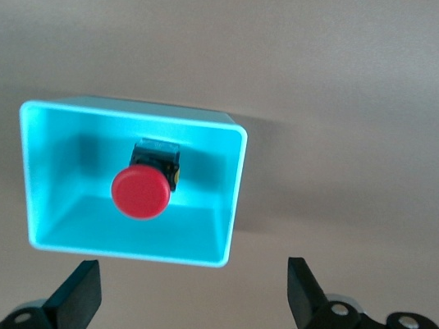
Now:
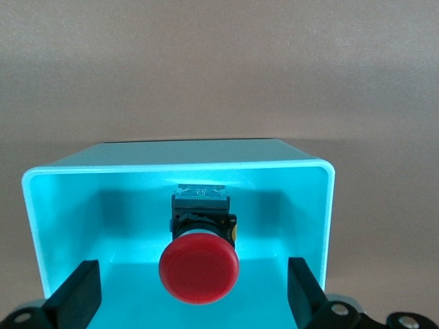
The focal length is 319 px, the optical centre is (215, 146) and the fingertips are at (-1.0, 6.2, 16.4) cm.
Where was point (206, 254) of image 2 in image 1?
[146, 182]
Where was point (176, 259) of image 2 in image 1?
[124, 182]
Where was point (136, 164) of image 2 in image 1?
[112, 109]
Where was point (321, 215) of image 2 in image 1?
[234, 171]
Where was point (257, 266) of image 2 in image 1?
[197, 213]
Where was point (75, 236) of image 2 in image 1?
[55, 162]
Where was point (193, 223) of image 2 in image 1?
[143, 163]
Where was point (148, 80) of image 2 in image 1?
[129, 51]
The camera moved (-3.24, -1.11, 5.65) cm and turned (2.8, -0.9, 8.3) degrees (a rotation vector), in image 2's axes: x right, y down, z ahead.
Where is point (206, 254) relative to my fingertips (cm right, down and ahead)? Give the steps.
Match in image 1: (146, 182)
Lens distortion: small
With the camera's turn undone = (146, 182) rotated by (-2.8, 0.9, -8.3) degrees = (158, 207)
Disparity in x = 158 − 206 = -48 px
Pixels from centre = 158 − 215 = -57 px
Depth = (focal length × move right − pixels from centre × move ahead) ÷ disparity = (319 × (-3.24) − (-57) × 5.65) ÷ (-48) = (-1033.56 − (-322.05)) ÷ (-48) = -711.51 ÷ (-48) = 14.8 cm
Right of the camera = (x − centre x) × depth ÷ focal length = (206 − 215) × 14.8 ÷ 319 = -0.4 cm
Down from the camera = (y − centre y) × depth ÷ focal length = (254 − 146) × 14.8 ÷ 319 = 5.0 cm
Offset = (right, down, depth) − fingertips = (-0.4, 5.0, 14.8) − (-1.0, 6.2, 16.4) = (0.6, -1.2, -1.6) cm
If I closed now, would that point be between the fingertips? maybe
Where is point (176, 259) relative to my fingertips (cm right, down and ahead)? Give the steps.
Match in image 1: (124, 182)
Lens distortion: small
With the camera's turn undone = (124, 182) rotated by (-2.8, 0.9, -8.3) degrees = (136, 210)
Disparity in y = 210 − 259 = -49 px
Pixels from centre = 210 − 146 = 64 px
Depth = (focal length × move down − pixels from centre × move ahead) ÷ disparity = (319 × (-1.11) − 64 × 5.65) ÷ (-49) = (-354.09 − 361.6) ÷ (-49) = -715.69 ÷ (-49) = 14.6 cm
Right of the camera = (x − centre x) × depth ÷ focal length = (176 − 215) × 14.6 ÷ 319 = -1.8 cm
Down from the camera = (y − centre y) × depth ÷ focal length = (259 − 146) × 14.6 ÷ 319 = 5.2 cm
Offset = (right, down, depth) − fingertips = (-1.8, 5.2, 14.6) − (-1.0, 6.2, 16.4) = (-0.8, -1.0, -1.8) cm
If I closed now, would that point be between the fingertips? maybe
